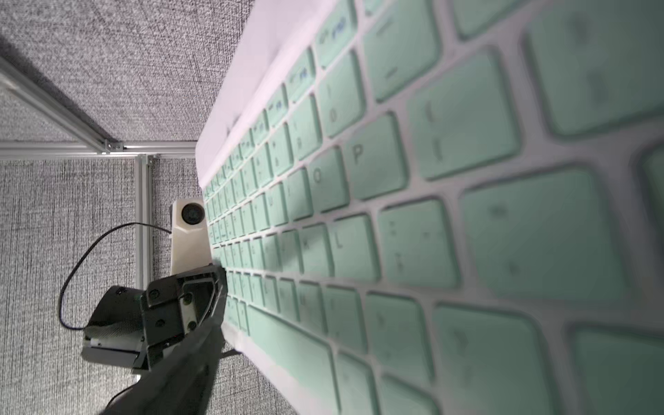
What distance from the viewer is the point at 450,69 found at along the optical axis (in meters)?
0.050

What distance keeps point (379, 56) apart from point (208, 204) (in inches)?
7.54

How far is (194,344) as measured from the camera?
8.0 centimetres

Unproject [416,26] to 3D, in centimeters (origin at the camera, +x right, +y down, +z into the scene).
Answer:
(2.1, -3.7, 5.2)

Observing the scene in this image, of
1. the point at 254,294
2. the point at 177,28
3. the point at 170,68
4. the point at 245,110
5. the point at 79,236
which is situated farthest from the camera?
the point at 79,236

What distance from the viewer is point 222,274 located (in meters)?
0.186

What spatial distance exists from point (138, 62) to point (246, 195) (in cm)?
46.8

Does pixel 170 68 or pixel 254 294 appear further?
pixel 170 68

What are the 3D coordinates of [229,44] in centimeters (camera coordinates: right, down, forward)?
(-16.4, -25.6, 40.2)

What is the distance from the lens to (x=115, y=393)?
25.27 inches

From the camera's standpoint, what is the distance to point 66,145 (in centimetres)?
66.4

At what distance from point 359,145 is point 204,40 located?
1.491 ft

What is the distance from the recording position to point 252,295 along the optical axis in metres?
0.146

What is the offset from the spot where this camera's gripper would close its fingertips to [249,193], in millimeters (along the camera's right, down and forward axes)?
(-42, -55, 33)

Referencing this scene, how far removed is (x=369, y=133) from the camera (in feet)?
0.208

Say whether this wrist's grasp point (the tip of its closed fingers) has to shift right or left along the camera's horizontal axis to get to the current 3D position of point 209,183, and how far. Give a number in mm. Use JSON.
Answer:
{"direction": "left", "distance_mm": 96}

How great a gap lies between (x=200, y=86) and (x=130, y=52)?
0.121 metres

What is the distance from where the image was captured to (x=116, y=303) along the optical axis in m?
0.244

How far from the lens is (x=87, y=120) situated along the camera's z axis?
0.569 m

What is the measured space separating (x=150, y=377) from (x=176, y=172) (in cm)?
82.9

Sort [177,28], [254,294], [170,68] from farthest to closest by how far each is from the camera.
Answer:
[170,68] → [177,28] → [254,294]

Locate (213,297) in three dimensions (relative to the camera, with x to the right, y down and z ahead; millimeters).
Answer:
(-90, 72, 187)

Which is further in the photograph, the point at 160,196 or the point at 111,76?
the point at 160,196

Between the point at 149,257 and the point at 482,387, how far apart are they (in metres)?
0.851

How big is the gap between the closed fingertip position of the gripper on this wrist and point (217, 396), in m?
0.834

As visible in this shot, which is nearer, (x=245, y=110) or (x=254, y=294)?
(x=245, y=110)

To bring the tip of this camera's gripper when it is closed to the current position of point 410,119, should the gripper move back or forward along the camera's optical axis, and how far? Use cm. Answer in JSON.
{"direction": "back", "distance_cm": 3.9}
